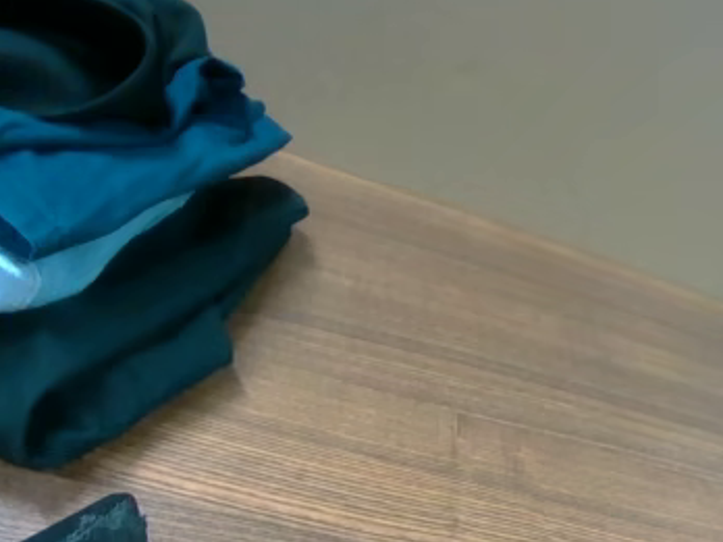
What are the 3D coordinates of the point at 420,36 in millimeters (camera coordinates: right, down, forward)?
(50, -191, 552)

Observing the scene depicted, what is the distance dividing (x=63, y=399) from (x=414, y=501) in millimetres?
155

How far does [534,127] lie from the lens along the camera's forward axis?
576mm

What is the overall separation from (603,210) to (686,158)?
0.087 m

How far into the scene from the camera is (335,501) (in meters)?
0.308

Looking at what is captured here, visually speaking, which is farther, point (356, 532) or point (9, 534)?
point (356, 532)

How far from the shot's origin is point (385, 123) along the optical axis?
59.5cm

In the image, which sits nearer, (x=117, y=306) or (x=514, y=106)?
(x=117, y=306)

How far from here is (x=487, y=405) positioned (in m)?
0.394

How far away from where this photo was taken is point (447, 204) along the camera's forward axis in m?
0.625

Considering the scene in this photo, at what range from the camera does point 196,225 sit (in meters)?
0.382

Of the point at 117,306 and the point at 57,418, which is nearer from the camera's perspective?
the point at 57,418

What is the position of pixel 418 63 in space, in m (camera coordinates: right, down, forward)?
(0.049, -0.172, 0.564)

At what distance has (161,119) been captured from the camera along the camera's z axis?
14.04 inches

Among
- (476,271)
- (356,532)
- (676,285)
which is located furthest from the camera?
(676,285)

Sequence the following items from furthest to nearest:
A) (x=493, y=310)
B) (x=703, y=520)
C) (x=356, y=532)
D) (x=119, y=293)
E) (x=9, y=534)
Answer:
(x=493, y=310) > (x=703, y=520) > (x=119, y=293) > (x=356, y=532) > (x=9, y=534)

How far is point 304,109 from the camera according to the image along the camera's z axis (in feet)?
1.968

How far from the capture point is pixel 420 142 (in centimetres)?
59.9

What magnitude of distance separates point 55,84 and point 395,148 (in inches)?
13.11

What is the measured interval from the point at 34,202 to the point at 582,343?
1.187ft

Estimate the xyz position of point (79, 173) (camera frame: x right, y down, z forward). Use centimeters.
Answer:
(-11.2, -4.0, 29.9)

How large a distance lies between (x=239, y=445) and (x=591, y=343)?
0.283 meters

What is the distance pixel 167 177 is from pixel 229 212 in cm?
7.9
